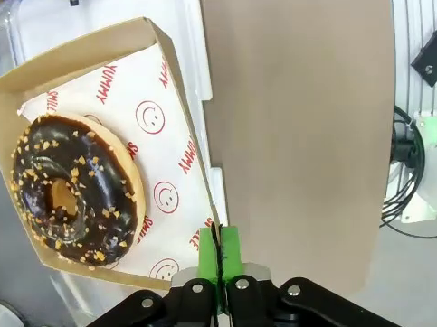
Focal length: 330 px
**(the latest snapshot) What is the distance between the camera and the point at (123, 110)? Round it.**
15 centimetres.

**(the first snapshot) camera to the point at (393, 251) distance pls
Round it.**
146 centimetres.

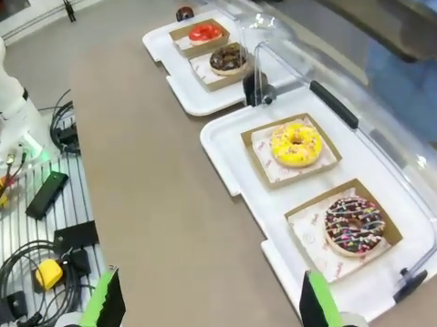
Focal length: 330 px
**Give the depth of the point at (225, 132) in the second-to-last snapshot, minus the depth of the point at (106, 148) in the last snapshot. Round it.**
-23 centimetres.

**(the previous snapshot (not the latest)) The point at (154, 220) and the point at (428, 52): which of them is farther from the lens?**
The point at (428, 52).

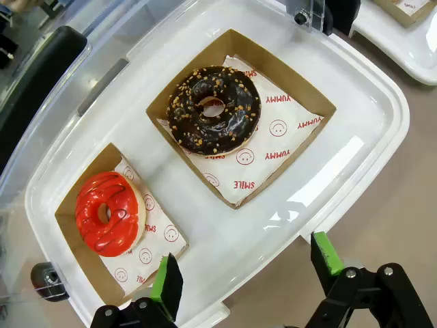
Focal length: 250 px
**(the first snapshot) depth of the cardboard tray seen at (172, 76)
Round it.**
15 centimetres.

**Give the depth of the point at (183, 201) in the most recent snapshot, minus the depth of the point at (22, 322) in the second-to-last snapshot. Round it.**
-31 centimetres.

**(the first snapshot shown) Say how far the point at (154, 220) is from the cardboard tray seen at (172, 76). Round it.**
8 centimetres.

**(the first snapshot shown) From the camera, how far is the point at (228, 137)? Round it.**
46 centimetres.

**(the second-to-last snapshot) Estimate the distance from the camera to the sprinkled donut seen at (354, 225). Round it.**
45 centimetres.

